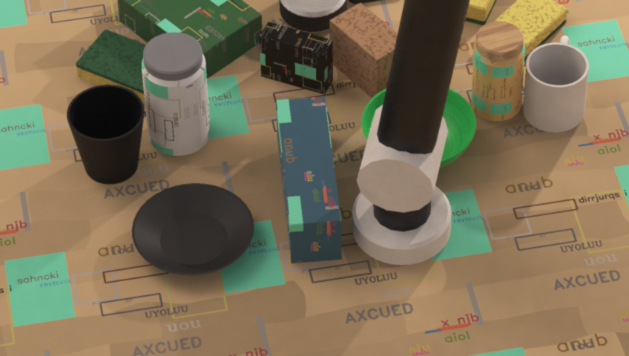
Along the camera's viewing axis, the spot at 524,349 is 2.76m out.
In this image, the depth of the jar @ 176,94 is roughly 2.88m.
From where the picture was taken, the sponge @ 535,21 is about 3.07m away.
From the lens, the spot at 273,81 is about 3.04m away.
